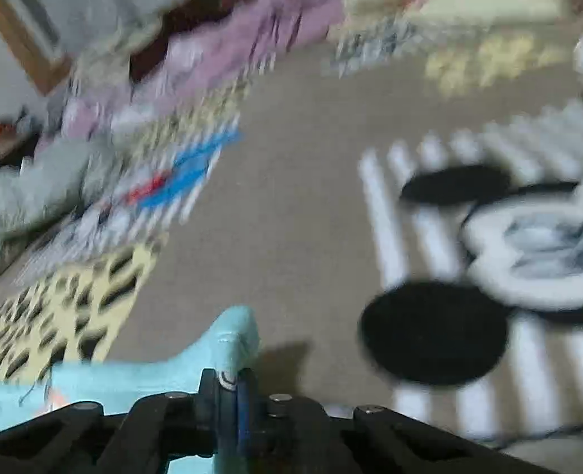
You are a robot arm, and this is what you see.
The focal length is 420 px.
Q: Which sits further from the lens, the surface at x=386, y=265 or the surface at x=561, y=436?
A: the surface at x=386, y=265
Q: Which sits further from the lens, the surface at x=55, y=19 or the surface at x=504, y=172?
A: the surface at x=55, y=19
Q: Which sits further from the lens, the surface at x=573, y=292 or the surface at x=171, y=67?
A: the surface at x=171, y=67
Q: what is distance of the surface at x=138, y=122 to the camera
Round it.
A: Estimated at 39 inches.
